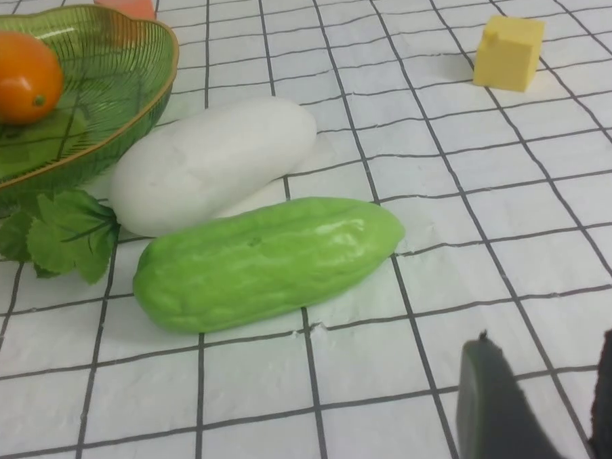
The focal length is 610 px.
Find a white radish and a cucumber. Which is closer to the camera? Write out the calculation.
White radish: at (210, 158), depth ≈ 31.6 cm
Cucumber: at (264, 262), depth ≈ 25.9 cm
Comparison: 25.9 < 31.6
Closer to the camera: cucumber
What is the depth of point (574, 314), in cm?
27.1
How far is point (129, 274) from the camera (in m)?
0.321
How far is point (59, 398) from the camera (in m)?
0.269
